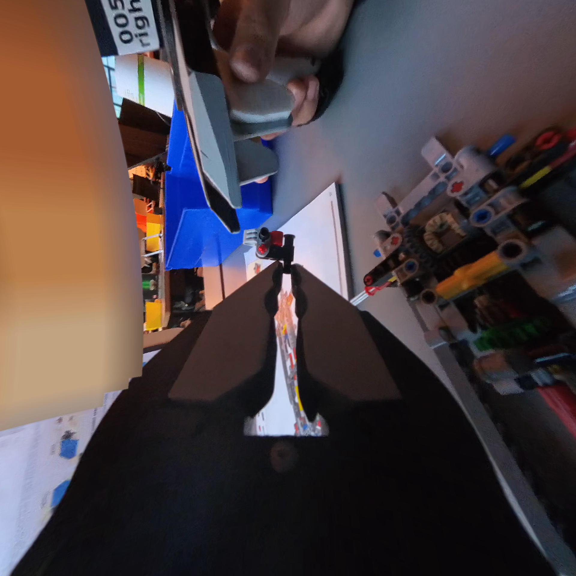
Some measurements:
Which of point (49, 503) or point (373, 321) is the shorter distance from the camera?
point (373, 321)
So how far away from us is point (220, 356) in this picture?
~7.6cm
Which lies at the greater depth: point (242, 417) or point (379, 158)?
point (379, 158)
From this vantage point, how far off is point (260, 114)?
~13.2cm
